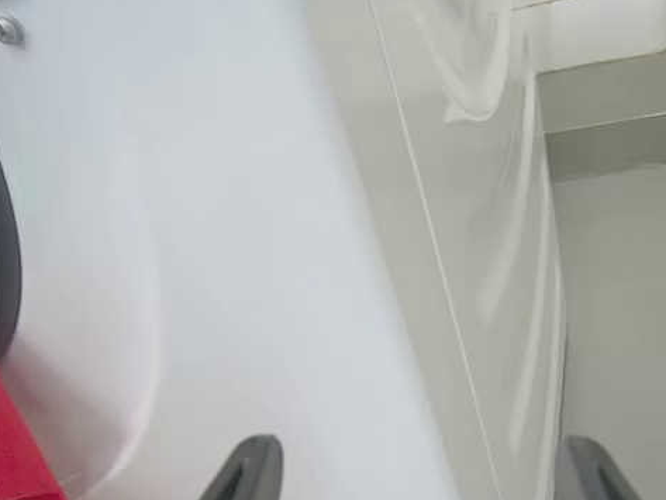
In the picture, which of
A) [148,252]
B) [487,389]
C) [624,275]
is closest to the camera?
[148,252]

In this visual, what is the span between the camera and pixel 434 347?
0.25 metres

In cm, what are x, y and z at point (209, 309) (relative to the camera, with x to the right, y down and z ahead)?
(-4.1, 2.0, 23.8)

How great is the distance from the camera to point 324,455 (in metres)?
0.26

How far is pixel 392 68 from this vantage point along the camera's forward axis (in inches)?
9.13

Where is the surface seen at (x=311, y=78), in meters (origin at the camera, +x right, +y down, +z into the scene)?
(-0.005, -0.042, 0.188)

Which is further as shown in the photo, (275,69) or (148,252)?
(148,252)

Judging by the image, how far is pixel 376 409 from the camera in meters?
0.24

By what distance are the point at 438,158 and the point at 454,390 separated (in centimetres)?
8.9

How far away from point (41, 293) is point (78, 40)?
0.12m

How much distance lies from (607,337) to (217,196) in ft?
1.84

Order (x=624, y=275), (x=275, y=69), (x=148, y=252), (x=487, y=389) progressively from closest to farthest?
(x=275, y=69), (x=148, y=252), (x=487, y=389), (x=624, y=275)

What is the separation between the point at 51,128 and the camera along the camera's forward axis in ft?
0.79

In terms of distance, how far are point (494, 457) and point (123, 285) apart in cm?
18.3

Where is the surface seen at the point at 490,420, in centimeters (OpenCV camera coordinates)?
(7.5, 8.0, 31.8)

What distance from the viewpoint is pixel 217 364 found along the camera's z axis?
0.25 m

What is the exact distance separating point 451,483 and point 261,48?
0.547 feet

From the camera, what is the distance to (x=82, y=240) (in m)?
0.26

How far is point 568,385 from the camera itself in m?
0.63

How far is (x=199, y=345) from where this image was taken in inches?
9.81

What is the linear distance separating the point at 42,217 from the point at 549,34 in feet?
3.27

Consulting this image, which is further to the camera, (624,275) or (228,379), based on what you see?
(624,275)

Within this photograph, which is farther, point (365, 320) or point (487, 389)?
point (487, 389)
